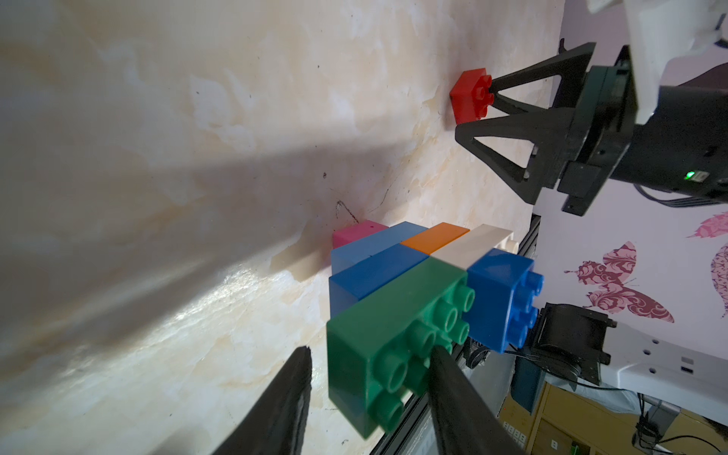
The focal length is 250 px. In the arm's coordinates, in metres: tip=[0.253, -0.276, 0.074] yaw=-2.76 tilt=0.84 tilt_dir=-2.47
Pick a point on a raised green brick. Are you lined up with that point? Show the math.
Raised green brick: pixel (394, 339)
Where the gripper would land if lowered vertically: (366, 362)
Gap right in the picture ~ -0.004 m
Gap up in the picture ~ 0.021 m
Picture right, in the arm's axes = (cos(yaw), sin(yaw)) = (cos(-2.76), sin(-2.76)) = (-0.928, -0.372)
Picture up, in the arm's axes = (-sin(yaw), cos(yaw)) = (0.372, -0.928)
Move = gap right * picture right + gap up * picture up = -0.004 * (-0.928, -0.372) + 0.021 * (0.372, -0.928) = (0.012, -0.018) m
Target = tip + move = (0.253, -0.276) + (0.012, -0.018) = (0.265, -0.294) m
Length of the move = sqrt(0.012**2 + (-0.018)**2) = 0.022 m
Lined up (within 0.02 m)? 0.022 >= 0.02, so no
